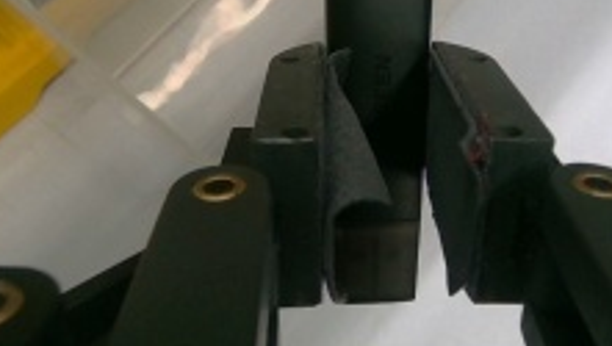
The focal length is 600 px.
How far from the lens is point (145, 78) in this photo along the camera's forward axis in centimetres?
23.6

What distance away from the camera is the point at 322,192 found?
0.086 metres

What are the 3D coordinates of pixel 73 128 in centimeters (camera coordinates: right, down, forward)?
(-8.7, -1.7, 23.0)

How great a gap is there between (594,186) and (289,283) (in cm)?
4.5

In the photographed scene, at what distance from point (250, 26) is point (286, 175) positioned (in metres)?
0.171

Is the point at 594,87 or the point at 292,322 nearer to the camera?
the point at 292,322

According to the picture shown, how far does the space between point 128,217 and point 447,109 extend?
0.156 m

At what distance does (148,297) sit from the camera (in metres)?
0.062

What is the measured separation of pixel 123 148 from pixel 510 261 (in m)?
0.174

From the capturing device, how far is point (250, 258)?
0.220 ft

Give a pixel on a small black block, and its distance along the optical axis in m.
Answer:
(378,65), 0.104 m

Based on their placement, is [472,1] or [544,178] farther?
[472,1]

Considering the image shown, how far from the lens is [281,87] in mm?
96

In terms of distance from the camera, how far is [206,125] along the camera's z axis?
0.763 ft

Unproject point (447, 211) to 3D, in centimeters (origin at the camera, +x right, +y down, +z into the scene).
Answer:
(2.3, 0.6, 9.8)

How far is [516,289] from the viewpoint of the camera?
0.293 feet

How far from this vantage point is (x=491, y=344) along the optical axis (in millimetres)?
217

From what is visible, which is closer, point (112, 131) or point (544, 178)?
point (544, 178)
